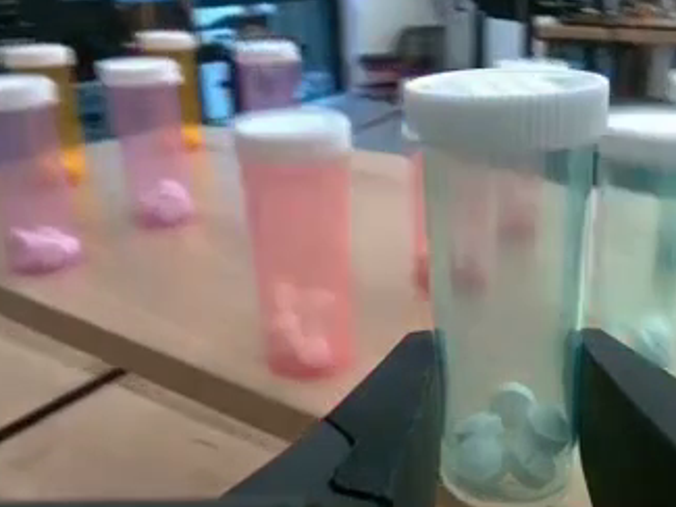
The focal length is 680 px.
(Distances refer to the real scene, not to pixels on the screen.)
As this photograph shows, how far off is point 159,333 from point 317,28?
5102 mm

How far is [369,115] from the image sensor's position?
4.750m

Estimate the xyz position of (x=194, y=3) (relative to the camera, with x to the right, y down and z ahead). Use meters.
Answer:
(-0.863, -1.547, 4.313)

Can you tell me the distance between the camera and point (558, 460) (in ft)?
0.320

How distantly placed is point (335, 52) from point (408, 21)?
2.148ft

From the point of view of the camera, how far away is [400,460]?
6.6 centimetres

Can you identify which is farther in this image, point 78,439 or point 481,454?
point 78,439

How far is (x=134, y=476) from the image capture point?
37.1cm

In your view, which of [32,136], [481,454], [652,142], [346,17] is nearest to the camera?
[481,454]

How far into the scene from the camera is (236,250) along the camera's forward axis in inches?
9.95

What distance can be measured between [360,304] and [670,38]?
2.723 metres

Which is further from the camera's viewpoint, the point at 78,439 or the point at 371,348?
the point at 78,439

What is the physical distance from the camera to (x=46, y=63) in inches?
12.51

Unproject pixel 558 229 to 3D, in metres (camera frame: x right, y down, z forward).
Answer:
(0.028, -0.003, 0.084)

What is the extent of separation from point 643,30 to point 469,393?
2852 mm

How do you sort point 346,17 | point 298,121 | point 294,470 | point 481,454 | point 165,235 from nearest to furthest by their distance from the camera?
point 294,470, point 481,454, point 298,121, point 165,235, point 346,17

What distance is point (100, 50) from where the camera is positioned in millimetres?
2331

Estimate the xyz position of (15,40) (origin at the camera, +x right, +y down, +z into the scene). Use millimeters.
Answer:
(-912, -615, 2091)

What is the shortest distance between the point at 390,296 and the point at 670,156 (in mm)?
99

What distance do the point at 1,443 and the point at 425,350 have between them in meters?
0.378

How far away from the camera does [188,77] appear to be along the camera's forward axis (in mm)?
369

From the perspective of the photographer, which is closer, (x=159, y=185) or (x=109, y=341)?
(x=109, y=341)

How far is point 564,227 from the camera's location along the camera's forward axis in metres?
0.084
